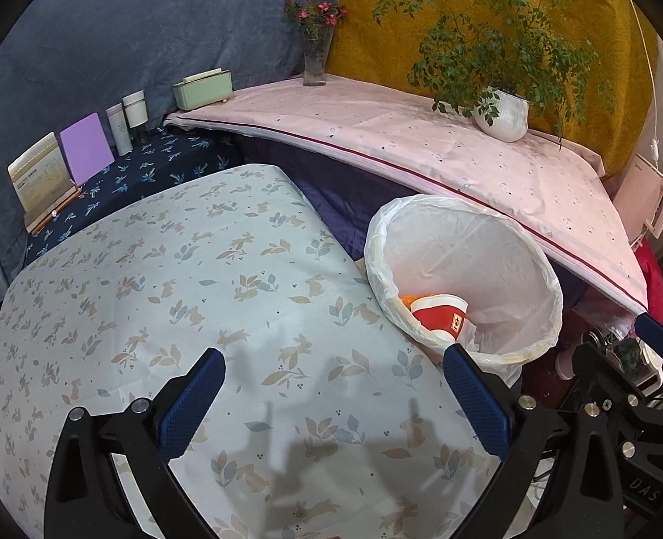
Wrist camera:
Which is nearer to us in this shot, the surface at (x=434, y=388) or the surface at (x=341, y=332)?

the surface at (x=434, y=388)

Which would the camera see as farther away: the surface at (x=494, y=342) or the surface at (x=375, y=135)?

the surface at (x=375, y=135)

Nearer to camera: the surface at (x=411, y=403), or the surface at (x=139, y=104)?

the surface at (x=411, y=403)

